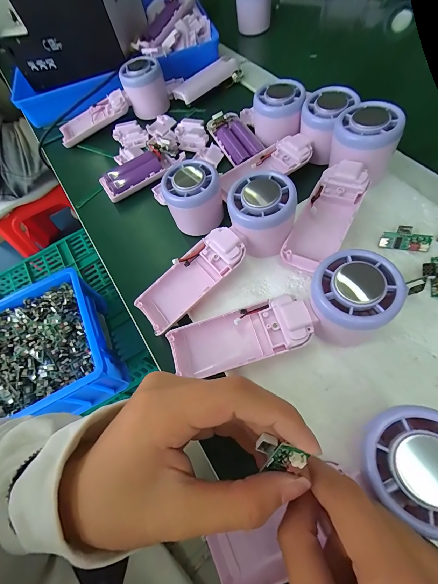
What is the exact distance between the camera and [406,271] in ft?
0.765

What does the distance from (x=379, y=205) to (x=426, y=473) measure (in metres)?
0.221

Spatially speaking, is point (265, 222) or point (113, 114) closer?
point (265, 222)

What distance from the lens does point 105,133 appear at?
1.290 ft

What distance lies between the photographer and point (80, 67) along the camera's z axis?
460 mm

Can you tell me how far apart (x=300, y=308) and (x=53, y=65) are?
497mm

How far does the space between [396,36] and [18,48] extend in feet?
2.009

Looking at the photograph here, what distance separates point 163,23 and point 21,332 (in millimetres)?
584

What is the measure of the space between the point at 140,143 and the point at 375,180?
0.953ft

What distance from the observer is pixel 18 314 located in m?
0.558

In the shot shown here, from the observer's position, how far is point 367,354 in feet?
0.691

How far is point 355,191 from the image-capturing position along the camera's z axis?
244 millimetres

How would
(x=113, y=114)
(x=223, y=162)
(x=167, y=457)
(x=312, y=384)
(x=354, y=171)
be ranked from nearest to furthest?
(x=167, y=457) < (x=312, y=384) < (x=354, y=171) < (x=223, y=162) < (x=113, y=114)

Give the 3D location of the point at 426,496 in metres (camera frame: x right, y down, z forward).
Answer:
(0.096, 0.095, 0.128)

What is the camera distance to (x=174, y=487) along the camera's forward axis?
131 mm

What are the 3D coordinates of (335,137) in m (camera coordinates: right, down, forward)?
(0.110, -0.146, 0.261)

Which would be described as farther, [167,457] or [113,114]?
[113,114]

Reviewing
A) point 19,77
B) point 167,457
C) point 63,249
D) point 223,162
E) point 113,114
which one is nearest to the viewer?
point 167,457

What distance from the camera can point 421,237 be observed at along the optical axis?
0.235m

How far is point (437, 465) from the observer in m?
0.130

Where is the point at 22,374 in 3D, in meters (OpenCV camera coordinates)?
(-0.374, 0.156, 0.525)

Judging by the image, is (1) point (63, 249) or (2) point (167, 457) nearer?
(2) point (167, 457)

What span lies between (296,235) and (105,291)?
580mm
